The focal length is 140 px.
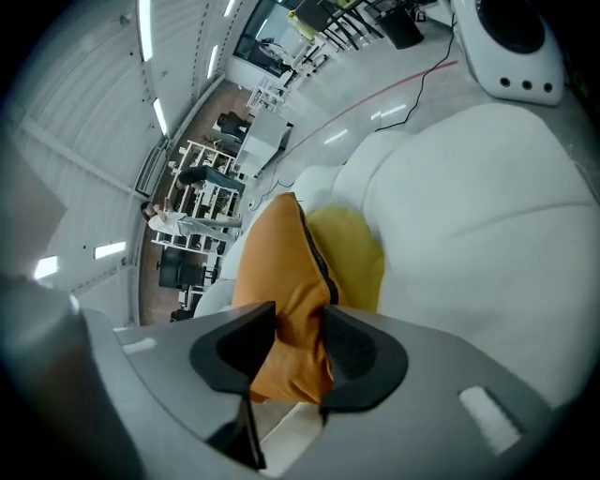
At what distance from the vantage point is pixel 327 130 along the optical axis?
31.79 inches

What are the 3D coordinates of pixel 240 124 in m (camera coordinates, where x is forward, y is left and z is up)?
(2.476, 1.301, 2.412)

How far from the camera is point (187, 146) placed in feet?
10.42

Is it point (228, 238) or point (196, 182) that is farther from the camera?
point (196, 182)

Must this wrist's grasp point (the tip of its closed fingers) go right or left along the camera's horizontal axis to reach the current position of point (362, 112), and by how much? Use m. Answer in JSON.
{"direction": "right", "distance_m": 0.335}

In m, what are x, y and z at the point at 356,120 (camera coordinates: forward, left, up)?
(0.605, -0.298, 0.612)

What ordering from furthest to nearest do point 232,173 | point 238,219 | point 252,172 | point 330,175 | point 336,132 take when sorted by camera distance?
point 232,173
point 238,219
point 252,172
point 336,132
point 330,175

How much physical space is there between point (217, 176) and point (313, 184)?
3078mm

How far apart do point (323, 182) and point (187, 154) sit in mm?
4714

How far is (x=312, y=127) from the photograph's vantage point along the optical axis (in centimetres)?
99.4

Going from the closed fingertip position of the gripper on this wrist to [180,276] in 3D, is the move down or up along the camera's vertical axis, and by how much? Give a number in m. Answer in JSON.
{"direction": "down", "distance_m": 0.838}

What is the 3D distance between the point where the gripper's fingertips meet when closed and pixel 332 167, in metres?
0.39

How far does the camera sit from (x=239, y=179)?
12.686ft

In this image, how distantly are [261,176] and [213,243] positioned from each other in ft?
9.93

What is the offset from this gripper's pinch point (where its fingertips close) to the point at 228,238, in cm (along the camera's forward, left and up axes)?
(185.1, 105.7, 0.8)

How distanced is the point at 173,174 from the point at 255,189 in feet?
10.08

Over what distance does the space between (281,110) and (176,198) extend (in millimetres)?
3451

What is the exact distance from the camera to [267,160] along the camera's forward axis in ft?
5.11

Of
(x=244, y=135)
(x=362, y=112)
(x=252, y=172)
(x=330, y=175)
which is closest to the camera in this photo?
(x=330, y=175)

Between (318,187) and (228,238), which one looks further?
(228,238)

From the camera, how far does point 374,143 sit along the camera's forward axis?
22.0 centimetres

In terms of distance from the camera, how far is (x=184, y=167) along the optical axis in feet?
10.14

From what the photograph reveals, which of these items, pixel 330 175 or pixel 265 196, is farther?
pixel 265 196

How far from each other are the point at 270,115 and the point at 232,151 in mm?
3549

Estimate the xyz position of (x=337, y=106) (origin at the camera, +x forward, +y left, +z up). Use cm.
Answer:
(78.7, -25.9, 91.8)

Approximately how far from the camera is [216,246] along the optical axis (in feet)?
12.43

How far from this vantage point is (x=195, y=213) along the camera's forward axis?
3257mm
